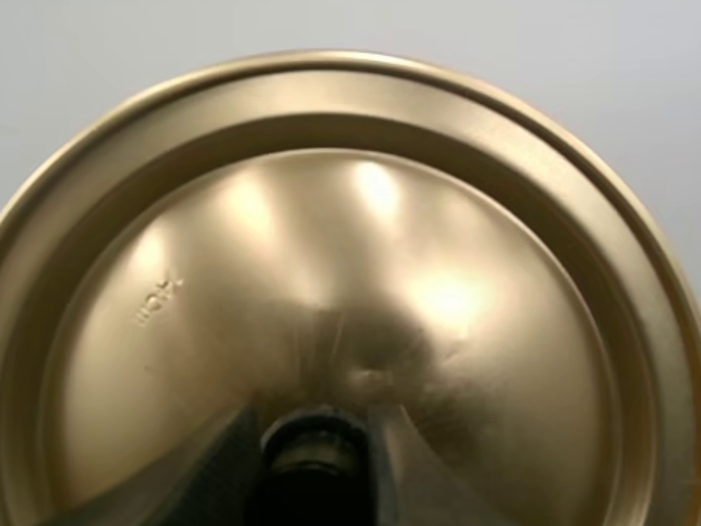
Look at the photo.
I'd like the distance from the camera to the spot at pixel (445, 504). 7.5cm
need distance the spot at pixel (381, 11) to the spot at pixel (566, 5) 12.1cm
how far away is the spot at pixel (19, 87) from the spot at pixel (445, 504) 40.0cm
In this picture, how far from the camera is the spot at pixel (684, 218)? 41.2cm
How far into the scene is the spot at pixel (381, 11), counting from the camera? 37.5cm
